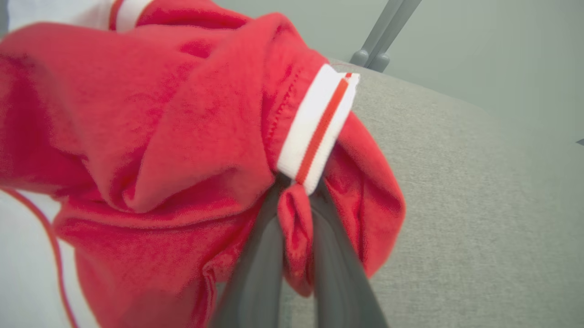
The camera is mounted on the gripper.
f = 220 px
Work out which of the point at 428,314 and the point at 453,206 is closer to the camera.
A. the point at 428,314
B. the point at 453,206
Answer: A. the point at 428,314
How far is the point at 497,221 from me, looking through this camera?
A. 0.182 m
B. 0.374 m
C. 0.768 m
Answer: A. 0.182 m
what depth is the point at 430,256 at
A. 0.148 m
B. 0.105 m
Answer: A. 0.148 m
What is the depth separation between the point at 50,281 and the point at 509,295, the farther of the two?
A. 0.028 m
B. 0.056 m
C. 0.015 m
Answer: B. 0.056 m
